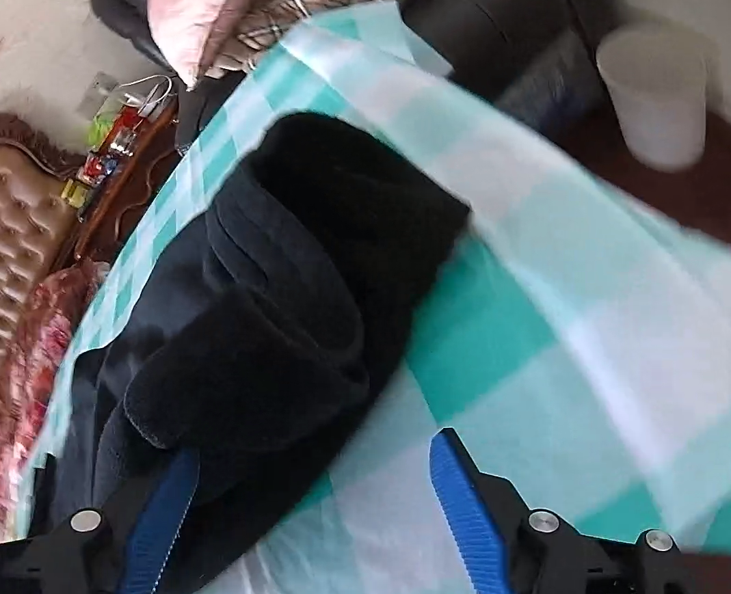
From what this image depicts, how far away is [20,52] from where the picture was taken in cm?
91.1

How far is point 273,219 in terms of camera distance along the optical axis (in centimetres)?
17.3

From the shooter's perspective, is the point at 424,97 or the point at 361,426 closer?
the point at 361,426

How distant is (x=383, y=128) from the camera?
24.9cm

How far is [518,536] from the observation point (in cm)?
7.2

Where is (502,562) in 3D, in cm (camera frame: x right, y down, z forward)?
(2.8, 5.0, 6.6)

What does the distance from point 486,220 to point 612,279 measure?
0.206 ft

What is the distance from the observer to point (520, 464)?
131 millimetres

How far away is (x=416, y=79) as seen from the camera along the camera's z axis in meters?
0.253

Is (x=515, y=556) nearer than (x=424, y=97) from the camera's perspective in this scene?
Yes

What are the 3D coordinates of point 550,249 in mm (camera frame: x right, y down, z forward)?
(73, -19, 153)

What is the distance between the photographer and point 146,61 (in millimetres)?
1182

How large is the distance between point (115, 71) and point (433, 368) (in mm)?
1578

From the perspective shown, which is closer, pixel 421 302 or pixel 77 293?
pixel 421 302

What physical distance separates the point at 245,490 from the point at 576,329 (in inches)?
6.60

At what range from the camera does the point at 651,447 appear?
10.5cm

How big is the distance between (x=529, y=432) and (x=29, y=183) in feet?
5.609

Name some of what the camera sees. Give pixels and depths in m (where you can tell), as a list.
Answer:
- cloth [620, 303]: 0.128 m
- pants [312, 262]: 0.168 m
- white bin [654, 98]
